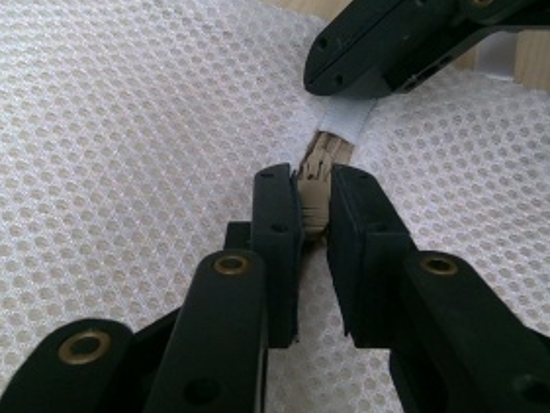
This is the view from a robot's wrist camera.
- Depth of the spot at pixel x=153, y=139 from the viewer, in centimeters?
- roughly 12 centimeters
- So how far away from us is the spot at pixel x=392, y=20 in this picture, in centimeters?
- roughly 9 centimeters
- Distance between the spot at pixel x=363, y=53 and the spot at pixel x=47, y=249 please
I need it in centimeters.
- roughly 9 centimeters
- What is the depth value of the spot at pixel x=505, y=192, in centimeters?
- roughly 12 centimeters
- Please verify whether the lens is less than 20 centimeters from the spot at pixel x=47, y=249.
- yep
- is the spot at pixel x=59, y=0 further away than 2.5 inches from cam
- yep
